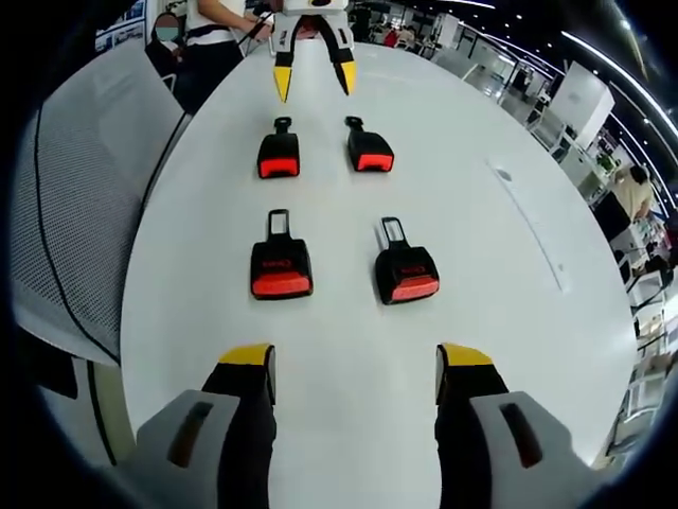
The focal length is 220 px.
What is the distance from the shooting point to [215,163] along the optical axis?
0.257 meters

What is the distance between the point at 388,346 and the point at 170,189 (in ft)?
1.060

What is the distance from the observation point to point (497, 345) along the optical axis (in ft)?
0.614

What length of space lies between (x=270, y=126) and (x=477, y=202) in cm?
35.0

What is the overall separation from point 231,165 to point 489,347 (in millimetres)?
379

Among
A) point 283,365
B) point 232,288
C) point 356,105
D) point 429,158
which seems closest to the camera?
point 283,365

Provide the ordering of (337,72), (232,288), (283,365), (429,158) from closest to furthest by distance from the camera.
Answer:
(283,365) < (232,288) < (337,72) < (429,158)

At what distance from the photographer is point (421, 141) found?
351 mm

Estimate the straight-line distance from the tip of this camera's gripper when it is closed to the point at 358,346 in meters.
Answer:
0.051

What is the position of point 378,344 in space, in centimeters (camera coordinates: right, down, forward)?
(2.7, 7.7, 17.7)

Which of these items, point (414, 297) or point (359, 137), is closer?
point (414, 297)

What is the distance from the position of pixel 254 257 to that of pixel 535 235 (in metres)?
0.425

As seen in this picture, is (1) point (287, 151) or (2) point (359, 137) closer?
(1) point (287, 151)

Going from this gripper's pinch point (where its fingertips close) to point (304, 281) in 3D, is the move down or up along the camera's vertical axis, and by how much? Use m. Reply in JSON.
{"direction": "up", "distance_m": 0.039}

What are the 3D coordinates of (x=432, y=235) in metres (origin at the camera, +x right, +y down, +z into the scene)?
(0.098, -0.019, 0.244)

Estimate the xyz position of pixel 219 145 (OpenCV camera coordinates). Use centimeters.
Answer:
(-19.6, -16.4, 27.8)

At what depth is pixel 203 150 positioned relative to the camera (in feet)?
0.888

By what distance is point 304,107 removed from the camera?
14.33 inches

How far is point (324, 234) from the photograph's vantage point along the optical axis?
22.3cm

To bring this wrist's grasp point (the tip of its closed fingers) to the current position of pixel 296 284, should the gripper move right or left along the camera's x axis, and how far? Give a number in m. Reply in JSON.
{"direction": "left", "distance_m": 0.044}

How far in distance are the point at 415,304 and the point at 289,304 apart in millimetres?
114

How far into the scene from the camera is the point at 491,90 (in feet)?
9.406

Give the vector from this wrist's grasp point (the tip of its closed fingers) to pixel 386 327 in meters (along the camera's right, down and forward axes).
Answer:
(0.030, 0.003, 0.059)

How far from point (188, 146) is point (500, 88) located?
5256mm

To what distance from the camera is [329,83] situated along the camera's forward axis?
46.3cm

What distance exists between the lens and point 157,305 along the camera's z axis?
15.5cm
